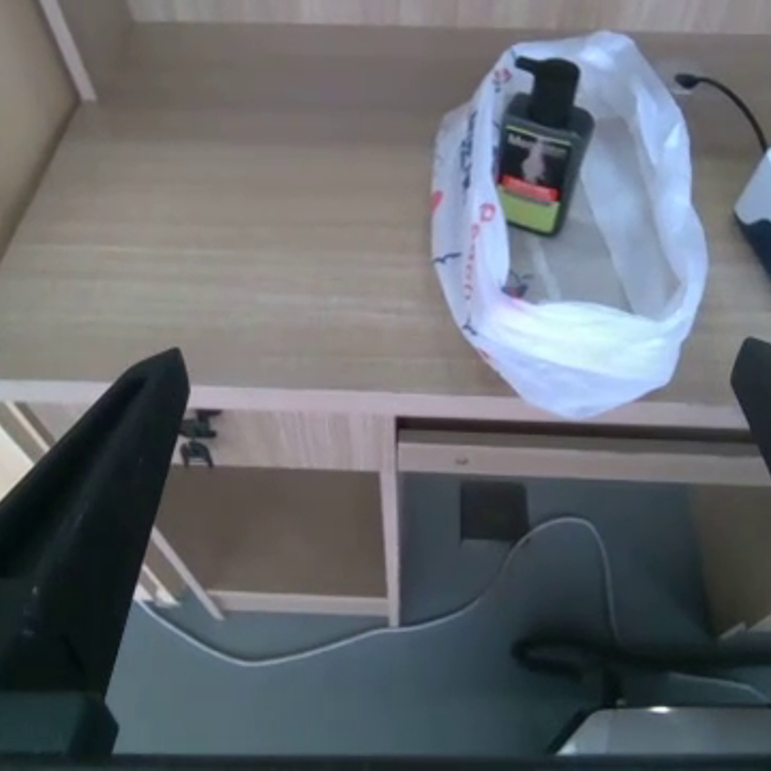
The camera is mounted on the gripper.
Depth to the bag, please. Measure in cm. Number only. 40.8
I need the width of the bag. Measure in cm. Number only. 18.1
